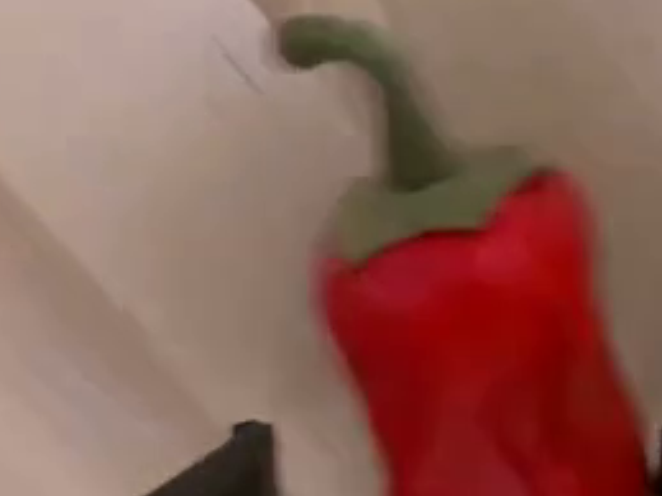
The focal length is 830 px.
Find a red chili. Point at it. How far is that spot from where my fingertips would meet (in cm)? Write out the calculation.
Where the fingertips would meet: pixel (482, 457), depth ≈ 10.9 cm
Red chili: pixel (456, 287), depth ≈ 8.2 cm
Forward = object depth - fingertip depth = 8.2 - 10.9 = -2.7 cm
Right of the fingertips ≈ -0.5 cm
Down from the fingertips ≈ -2.1 cm
Straight-line distance = sqrt(forward^2 + right^2 + down^2) = sqrt((-2.7)^2 + (-0.5)^2 + (-2.1)^2) = 3.5 cm
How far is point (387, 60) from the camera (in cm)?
10.2
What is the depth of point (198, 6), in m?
0.10
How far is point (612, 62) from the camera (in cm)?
10.1
